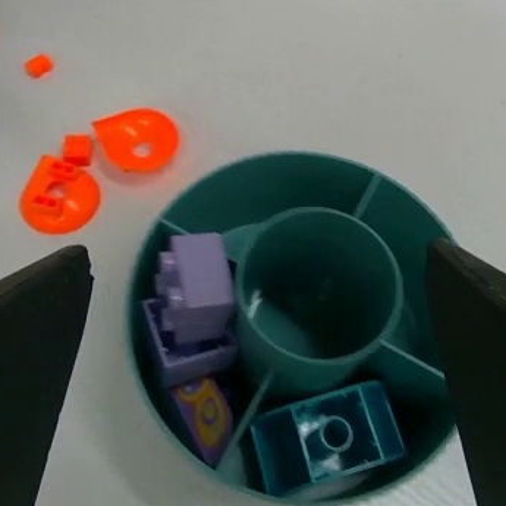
> As pictured, is the dish @ (298, 159) to the right or the left of the gripper fingers?
Right
> Which lies at a greater distance from the gripper's fingertips, the central tube or the blue-teal brick @ (326, 442)?
The central tube
> With the dish @ (298, 159) as the fixed target, is the blue-teal brick @ (326, 442) moved down or up in the image?
Up
